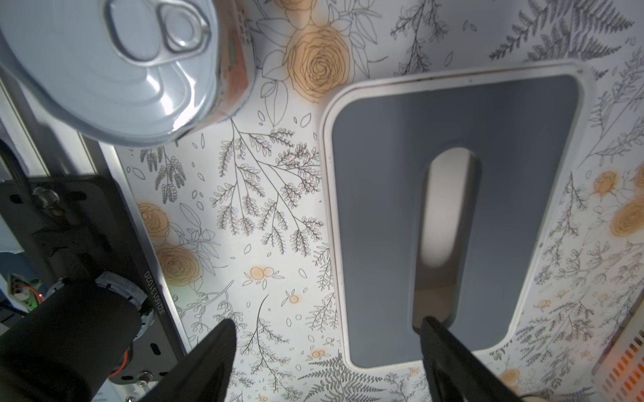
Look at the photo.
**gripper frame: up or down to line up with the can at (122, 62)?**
Move up.

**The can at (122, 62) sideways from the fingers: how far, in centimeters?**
Around 7.2 cm left.

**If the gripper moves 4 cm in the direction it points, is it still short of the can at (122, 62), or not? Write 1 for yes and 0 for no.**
0

